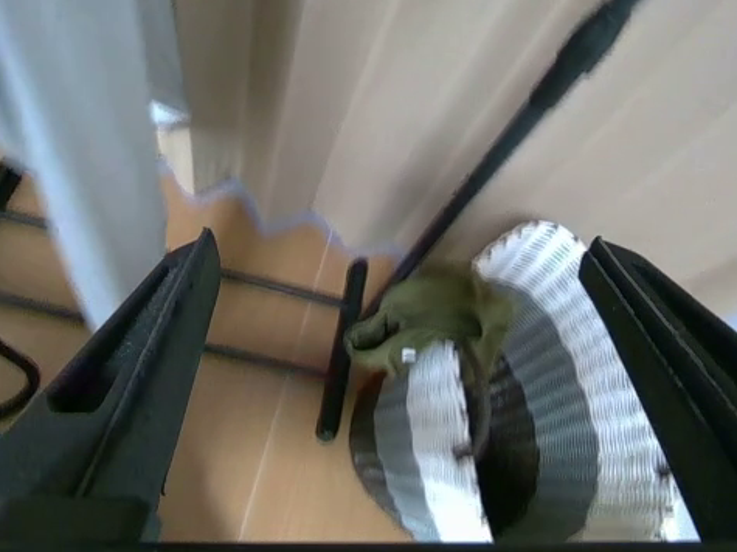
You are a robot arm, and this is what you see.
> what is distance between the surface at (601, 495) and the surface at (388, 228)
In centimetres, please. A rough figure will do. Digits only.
65
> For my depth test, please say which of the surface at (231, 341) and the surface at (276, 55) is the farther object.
surface at (231, 341)
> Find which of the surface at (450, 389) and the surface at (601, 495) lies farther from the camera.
surface at (601, 495)
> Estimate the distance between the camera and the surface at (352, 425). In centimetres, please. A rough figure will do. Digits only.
101
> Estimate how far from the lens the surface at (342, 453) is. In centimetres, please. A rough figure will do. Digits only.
101
